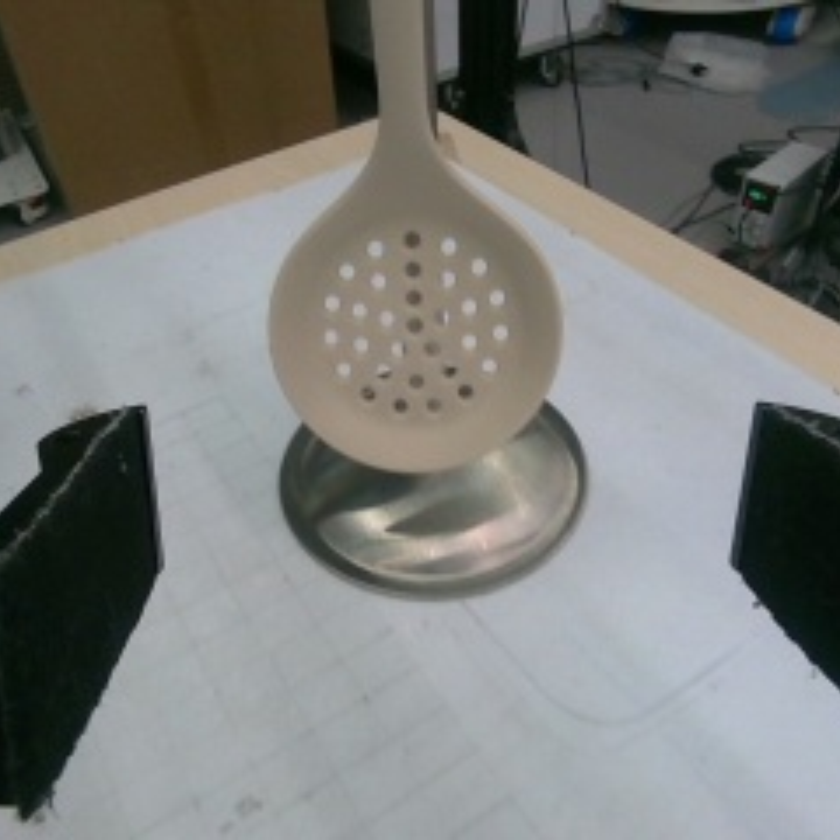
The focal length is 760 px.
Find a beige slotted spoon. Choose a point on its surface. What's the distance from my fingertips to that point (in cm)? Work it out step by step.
Where the fingertips would meet: at (427, 463), depth ≈ 11.2 cm
Beige slotted spoon: at (414, 306), depth ≈ 28.9 cm
Forward = object depth − fingertip depth = 28.9 − 11.2 = 17.7 cm
Right of the fingertips ≈ 0.9 cm
Down from the fingertips ≈ -4.9 cm
Distance = √(forward² + right² + down²) = √(17.7² + 0.9² + (-4.9)²) = 18.4 cm
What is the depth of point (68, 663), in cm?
7.6
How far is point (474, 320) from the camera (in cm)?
28.8
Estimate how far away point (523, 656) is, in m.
0.29
